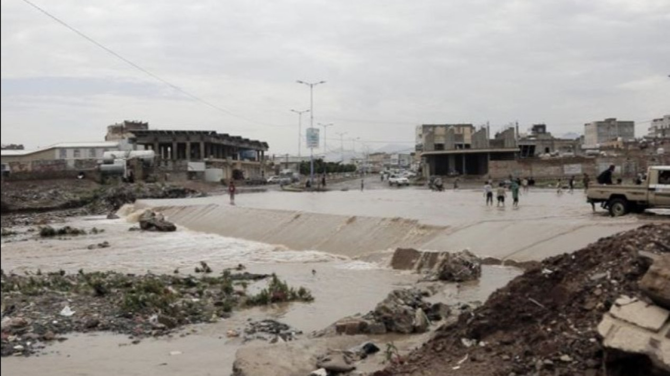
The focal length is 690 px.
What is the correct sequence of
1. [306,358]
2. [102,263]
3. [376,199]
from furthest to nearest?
1. [376,199]
2. [102,263]
3. [306,358]

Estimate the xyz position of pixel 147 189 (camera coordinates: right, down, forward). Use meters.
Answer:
(-17.48, 0.10, 64.00)

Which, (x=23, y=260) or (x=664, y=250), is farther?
(x=23, y=260)

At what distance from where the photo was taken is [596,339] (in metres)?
6.43

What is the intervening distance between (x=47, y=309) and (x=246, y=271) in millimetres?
8522

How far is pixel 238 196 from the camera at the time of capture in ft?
188

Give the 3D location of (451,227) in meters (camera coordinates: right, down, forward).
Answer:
(3.91, 1.32, 23.05)

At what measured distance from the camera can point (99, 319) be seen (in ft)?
41.4

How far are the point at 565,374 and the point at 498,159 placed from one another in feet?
235

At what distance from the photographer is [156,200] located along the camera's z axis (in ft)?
186

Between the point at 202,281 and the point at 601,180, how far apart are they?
1907 cm

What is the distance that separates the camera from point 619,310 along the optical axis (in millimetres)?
6352

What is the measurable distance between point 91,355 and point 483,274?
10.3 m

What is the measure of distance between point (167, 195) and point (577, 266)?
58.4 metres

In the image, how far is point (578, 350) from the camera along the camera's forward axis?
645cm

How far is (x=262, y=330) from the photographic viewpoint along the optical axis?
40.0 feet

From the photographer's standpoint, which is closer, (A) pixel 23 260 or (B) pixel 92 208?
(A) pixel 23 260

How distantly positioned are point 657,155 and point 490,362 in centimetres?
5411

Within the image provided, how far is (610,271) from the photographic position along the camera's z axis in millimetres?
7355

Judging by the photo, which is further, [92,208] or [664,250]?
[92,208]

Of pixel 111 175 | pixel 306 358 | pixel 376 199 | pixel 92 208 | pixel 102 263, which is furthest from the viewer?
pixel 111 175

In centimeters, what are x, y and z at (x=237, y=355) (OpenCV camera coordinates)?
(-127, 216, 887)

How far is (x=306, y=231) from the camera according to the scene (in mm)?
28594
